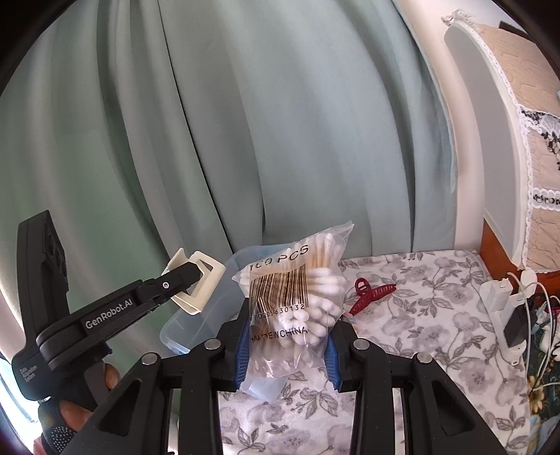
depth of the surface at (305, 118)
Give it in millimeters. Answer: 397 mm
The surface at (262, 341) further away than the surface at (268, 424)? Return a boolean. Answer: false
The surface at (109, 186) — depth (millimeters)? Answer: 343 mm
Report the depth value at the surface at (308, 306). Give it in millimeters. Answer: 98 mm
How much farther from the camera is the surface at (278, 404) than the surface at (295, 339) (millimeters)? Answer: 211 mm
Say how far the surface at (109, 186) is from the surface at (262, 341). Give it in millimeters. Answer: 479 mm
